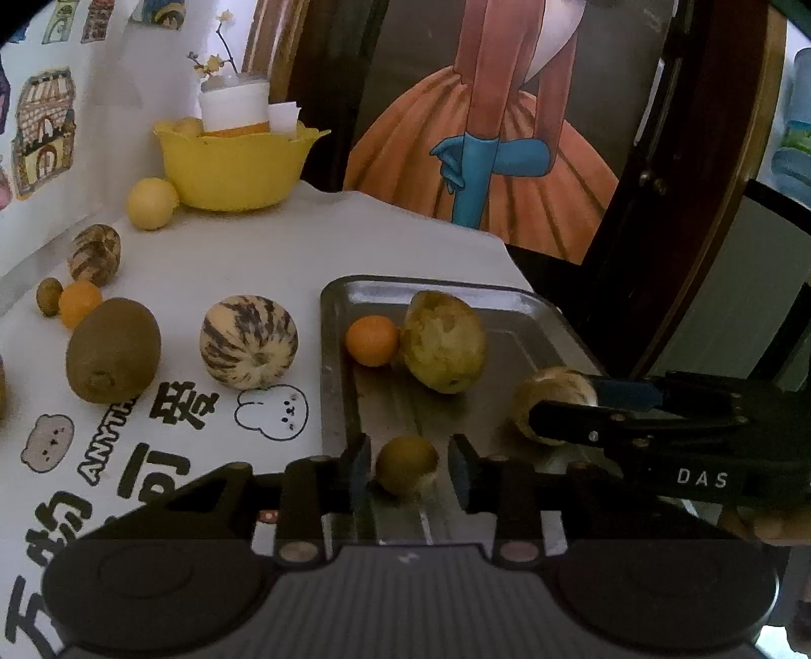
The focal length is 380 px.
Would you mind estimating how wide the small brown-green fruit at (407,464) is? 2.6 centimeters
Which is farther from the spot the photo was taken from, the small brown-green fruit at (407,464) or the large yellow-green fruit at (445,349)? the large yellow-green fruit
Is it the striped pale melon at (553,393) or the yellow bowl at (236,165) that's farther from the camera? the yellow bowl
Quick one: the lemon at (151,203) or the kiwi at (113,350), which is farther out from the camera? the lemon
